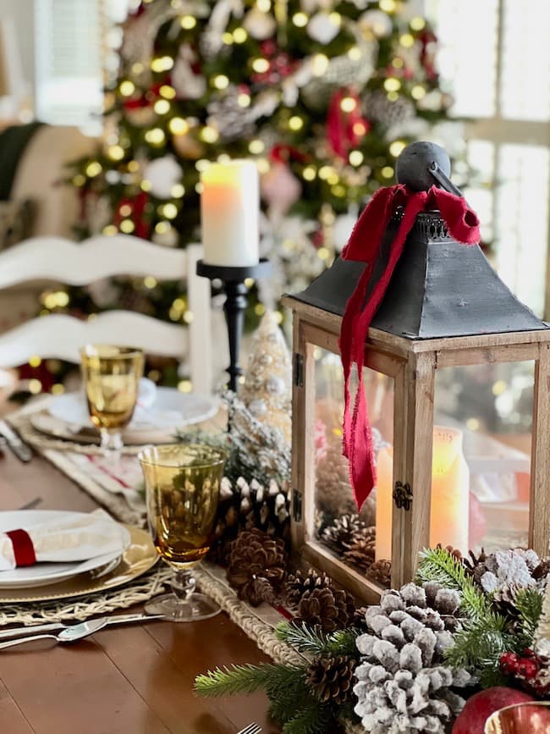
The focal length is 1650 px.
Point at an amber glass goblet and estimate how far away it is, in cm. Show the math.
Position in the image: (183, 520)
Endpoints: (179, 444), (183, 621)
Size in the image = √((183 − 179)² + (621 − 444)²) = 177 px
Real size ≈ 18.5 cm
Distance from the camera = focal length × real size ÷ size in the image = 1650 × 18.5 ÷ 177 = 172.5 cm
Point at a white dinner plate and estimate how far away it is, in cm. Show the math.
Position in the image: (144, 418)
Endpoints: (47, 410), (217, 410)
Size in the image = 217 − 47 = 170 px
Real size ≈ 24.4 cm
Distance from the camera = focal length × real size ÷ size in the image = 1650 × 24.4 ÷ 170 = 236.8 cm
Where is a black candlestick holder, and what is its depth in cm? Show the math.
Position in the image: (233, 302)
Endpoints: (233, 267), (235, 392)
Size in the image = √((235 − 233)² + (392 − 267)²) = 125 px
Real size ≈ 16.4 cm
Distance from the camera = focal length × real size ÷ size in the image = 1650 × 16.4 ÷ 125 = 216.5 cm
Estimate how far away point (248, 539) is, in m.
1.770
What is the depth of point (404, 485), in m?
1.582
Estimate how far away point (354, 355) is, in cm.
161.7
